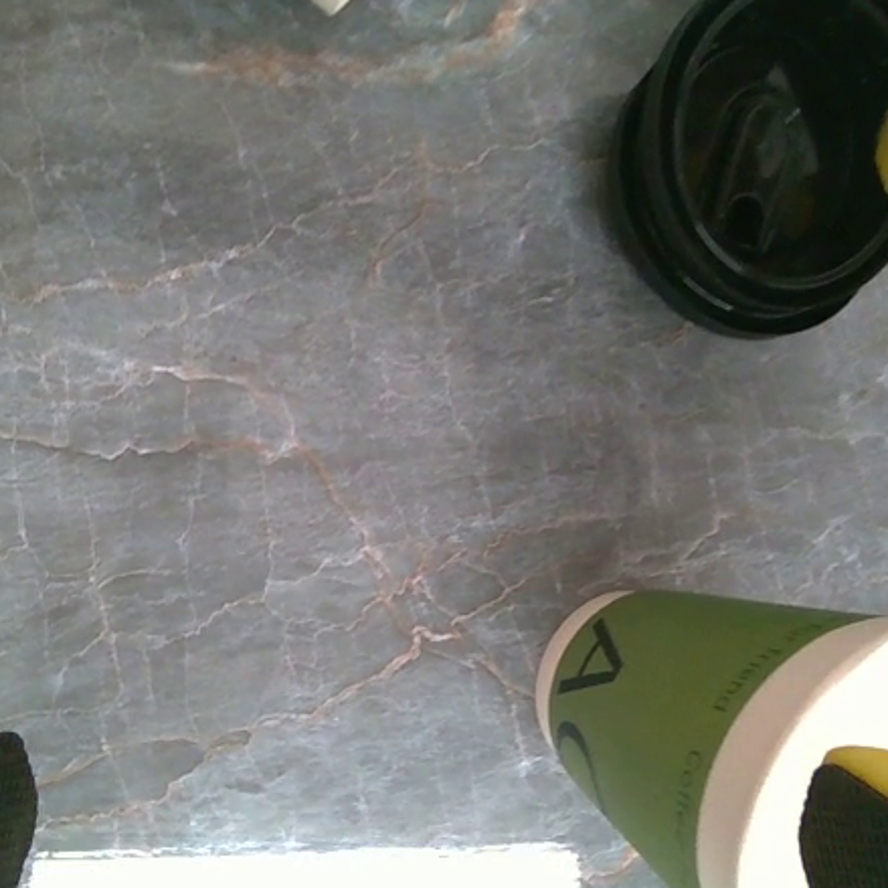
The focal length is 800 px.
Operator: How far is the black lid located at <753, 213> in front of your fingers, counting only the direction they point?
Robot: Around 17.0 centimetres forward.
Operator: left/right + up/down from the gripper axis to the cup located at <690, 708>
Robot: It's 5.6 centimetres right and 3.9 centimetres down.
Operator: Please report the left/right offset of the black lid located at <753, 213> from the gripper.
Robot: Approximately 9.6 centimetres right.
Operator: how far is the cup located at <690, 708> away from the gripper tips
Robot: Looks like 8.9 centimetres.
